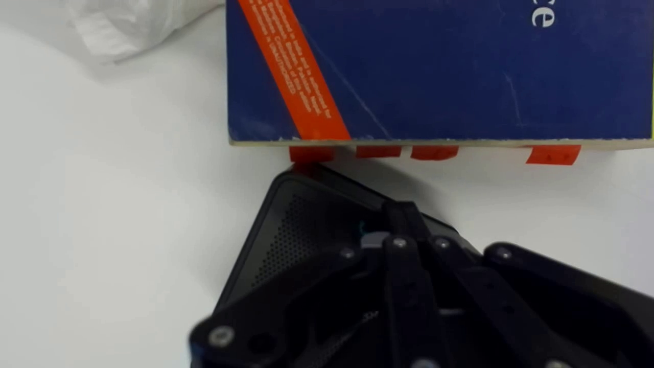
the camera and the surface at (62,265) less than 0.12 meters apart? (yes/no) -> No
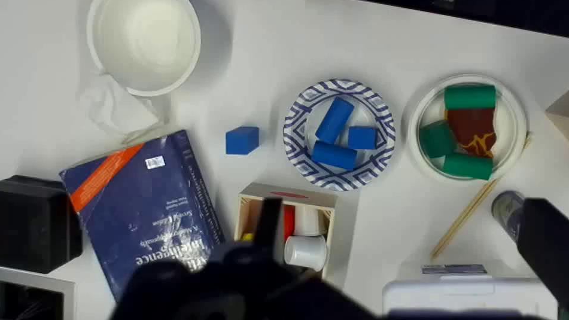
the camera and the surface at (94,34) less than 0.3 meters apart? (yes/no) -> No
